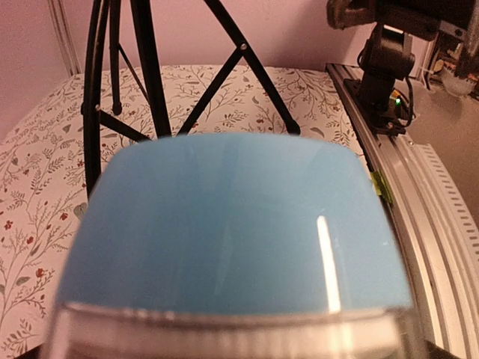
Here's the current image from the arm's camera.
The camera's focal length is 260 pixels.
Prompt: So is the stand leg seen at (140, 18) left of the fingers, or right of them?
Response: left

Prompt: vertical distance from gripper axis to the stand leg seen at (140, 18) (end-effector frame)? Measure in millimeters.
Response: 136 mm up

Prompt: Given the gripper's current pointing direction, how far ahead of the fingertips is the stand leg seen at (140, 18)? Measure in millimeters.
Response: 175 mm

